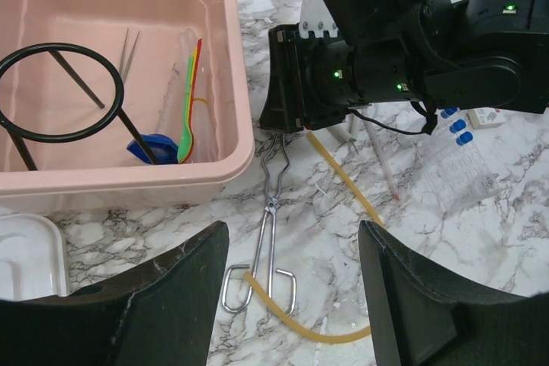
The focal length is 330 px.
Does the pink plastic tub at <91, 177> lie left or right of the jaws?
Going by the photo, left.

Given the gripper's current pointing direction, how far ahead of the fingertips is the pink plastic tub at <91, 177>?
5 cm more.

